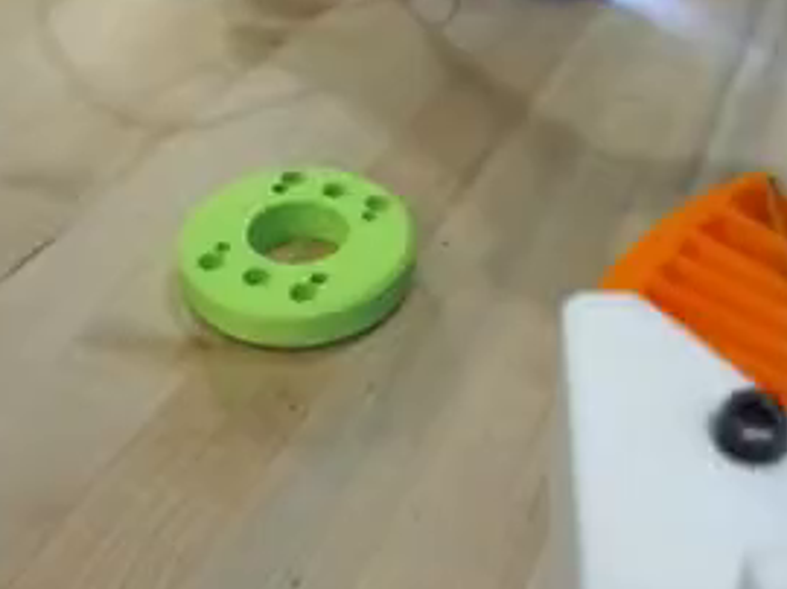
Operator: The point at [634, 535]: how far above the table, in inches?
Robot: 8.5 in
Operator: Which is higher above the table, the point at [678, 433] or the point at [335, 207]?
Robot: The point at [678, 433]
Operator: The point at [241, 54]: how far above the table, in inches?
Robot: 0.0 in
